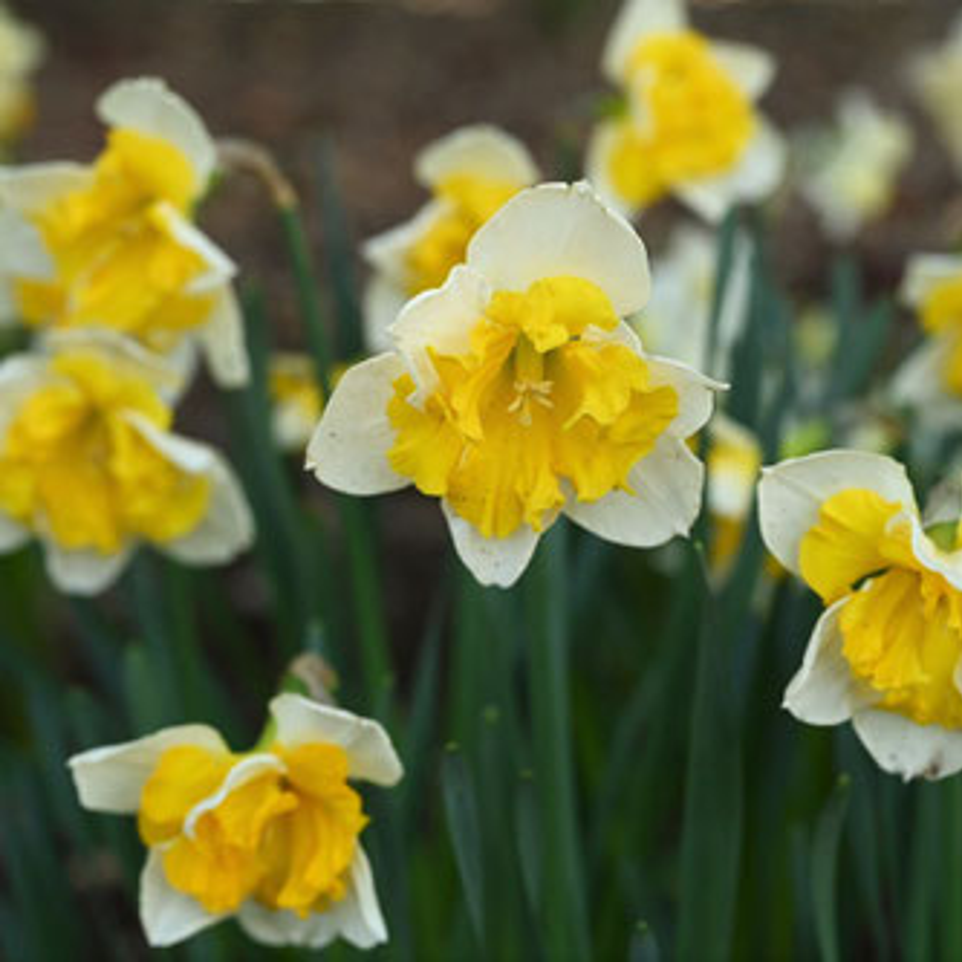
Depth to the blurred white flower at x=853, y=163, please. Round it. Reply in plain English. Somewhere near 1.24 m.
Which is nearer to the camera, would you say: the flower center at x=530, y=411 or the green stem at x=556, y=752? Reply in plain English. Looks like the flower center.
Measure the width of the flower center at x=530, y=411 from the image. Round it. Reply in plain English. Roughly 0.06 m.
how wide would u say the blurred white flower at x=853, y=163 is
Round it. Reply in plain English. I'd estimate 0.07 m.
